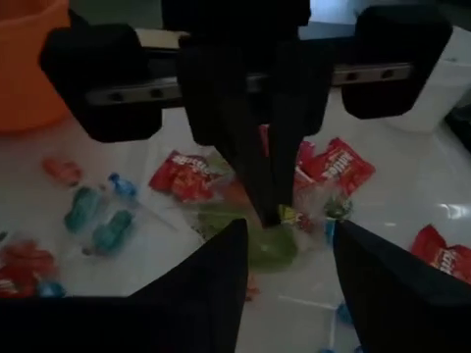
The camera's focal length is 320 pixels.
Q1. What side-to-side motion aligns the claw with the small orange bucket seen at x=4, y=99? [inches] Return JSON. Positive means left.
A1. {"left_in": 11.3}

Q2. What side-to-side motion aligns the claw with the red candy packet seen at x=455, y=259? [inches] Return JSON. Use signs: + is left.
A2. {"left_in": -7.1}

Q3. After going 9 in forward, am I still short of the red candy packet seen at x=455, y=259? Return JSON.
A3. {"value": false}

